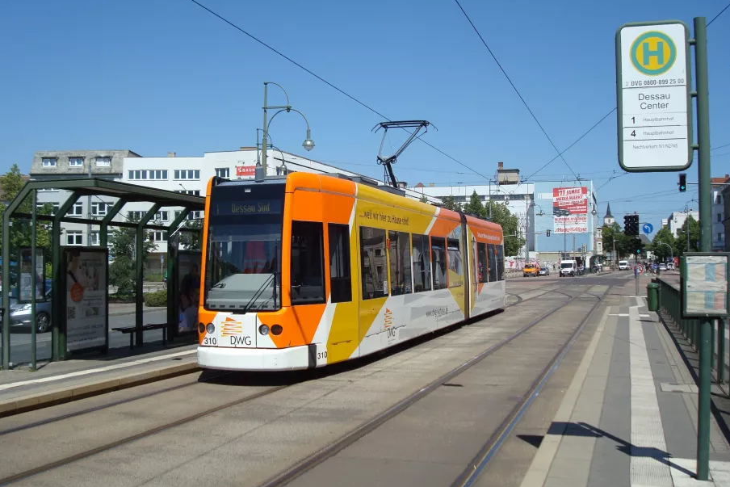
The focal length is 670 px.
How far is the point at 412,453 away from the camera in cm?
673

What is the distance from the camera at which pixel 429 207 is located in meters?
16.5

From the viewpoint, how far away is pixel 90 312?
1306 cm

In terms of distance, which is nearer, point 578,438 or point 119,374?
point 578,438

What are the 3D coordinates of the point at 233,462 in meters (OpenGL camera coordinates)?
(-1.25, -2.09, -6.36)

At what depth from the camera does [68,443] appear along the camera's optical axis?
7.06 metres

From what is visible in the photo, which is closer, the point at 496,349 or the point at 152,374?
the point at 152,374

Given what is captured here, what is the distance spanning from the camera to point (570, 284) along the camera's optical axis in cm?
5644

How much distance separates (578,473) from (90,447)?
486 centimetres

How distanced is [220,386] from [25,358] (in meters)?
6.11

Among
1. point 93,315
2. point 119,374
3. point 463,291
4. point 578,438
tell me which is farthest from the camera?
point 463,291

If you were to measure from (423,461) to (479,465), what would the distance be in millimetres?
540

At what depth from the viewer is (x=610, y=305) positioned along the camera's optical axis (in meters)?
31.3

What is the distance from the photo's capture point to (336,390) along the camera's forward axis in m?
10.1

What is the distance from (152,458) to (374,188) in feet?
25.5

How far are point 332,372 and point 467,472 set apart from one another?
6.00 meters

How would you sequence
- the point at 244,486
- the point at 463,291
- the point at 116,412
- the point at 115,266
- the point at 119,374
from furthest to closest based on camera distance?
1. the point at 115,266
2. the point at 463,291
3. the point at 119,374
4. the point at 116,412
5. the point at 244,486

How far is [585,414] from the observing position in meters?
8.30

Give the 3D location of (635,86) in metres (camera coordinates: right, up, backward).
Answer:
(2.41, 1.39, -5.93)

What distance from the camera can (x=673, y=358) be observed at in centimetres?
1366

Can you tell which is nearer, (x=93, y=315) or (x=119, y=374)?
(x=119, y=374)

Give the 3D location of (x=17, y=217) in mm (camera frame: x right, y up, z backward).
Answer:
(-6082, 452, -11664)

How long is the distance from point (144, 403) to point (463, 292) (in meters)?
11.9
